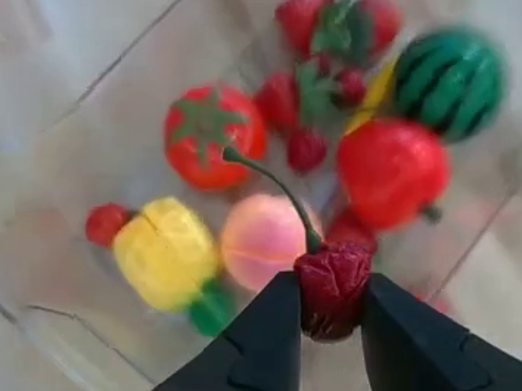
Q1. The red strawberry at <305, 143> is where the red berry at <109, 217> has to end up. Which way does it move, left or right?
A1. right

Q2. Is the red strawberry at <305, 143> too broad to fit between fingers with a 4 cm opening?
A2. no

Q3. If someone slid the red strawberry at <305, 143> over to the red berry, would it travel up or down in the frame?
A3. down

